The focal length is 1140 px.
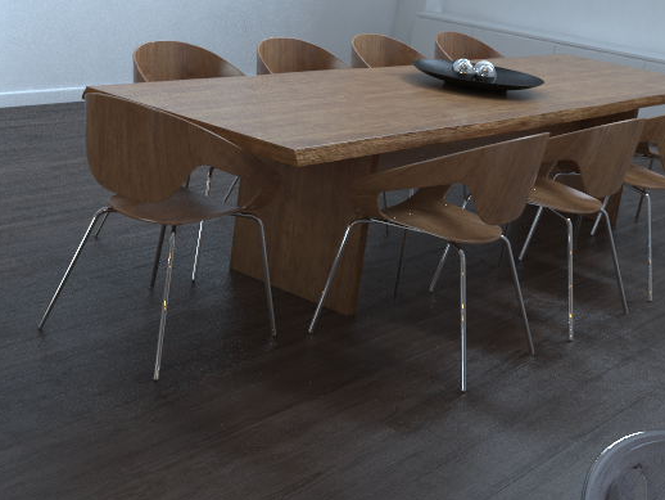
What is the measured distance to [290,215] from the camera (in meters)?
4.38

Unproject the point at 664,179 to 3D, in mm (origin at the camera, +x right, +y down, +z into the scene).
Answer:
(1491, -324, 5260)

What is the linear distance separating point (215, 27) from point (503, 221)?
485 centimetres

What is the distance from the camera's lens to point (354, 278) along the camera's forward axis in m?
4.26

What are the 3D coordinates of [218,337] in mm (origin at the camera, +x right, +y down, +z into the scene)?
(-391, 298, 3922)

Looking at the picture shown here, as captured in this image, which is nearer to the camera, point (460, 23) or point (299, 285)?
point (299, 285)

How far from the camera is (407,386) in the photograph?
377cm

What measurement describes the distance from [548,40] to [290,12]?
6.74 ft

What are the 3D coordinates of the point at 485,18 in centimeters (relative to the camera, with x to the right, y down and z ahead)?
(133, -200, 987)

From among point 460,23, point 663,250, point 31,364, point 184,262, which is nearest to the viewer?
point 31,364

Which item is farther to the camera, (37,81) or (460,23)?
(460,23)

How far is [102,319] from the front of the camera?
3.92m

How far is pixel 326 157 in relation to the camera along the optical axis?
11.7 ft

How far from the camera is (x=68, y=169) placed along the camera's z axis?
5721 mm

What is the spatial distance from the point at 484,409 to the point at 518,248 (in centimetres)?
191

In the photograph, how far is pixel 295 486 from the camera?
3.05m

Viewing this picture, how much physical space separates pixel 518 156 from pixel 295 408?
1.07 m

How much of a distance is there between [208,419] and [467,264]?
2.09 metres

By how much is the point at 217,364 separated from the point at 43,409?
661 millimetres

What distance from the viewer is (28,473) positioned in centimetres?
289

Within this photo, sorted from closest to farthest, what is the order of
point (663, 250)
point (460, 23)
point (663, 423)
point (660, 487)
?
point (660, 487), point (663, 423), point (663, 250), point (460, 23)

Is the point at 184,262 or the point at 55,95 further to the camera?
the point at 55,95

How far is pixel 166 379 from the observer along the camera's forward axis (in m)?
3.54
